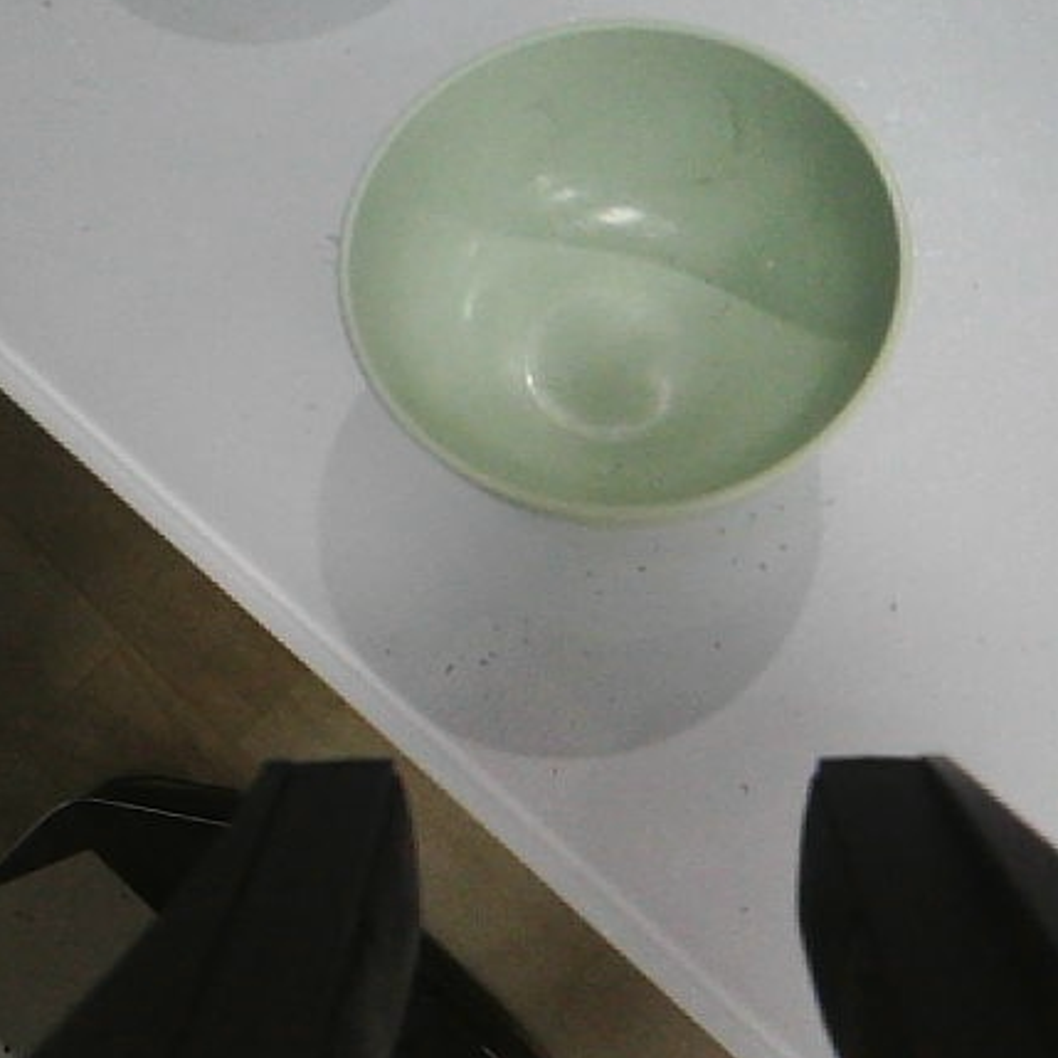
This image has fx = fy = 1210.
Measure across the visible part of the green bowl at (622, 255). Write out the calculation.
Actual span ≈ 12.6 cm
Edge pixels: (402, 123), (839, 414)
Apparent span = √((839 - 402)² + (414 - 123)²) = 525 px
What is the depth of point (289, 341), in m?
0.352
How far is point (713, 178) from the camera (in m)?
0.327
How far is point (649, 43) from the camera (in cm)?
30.3
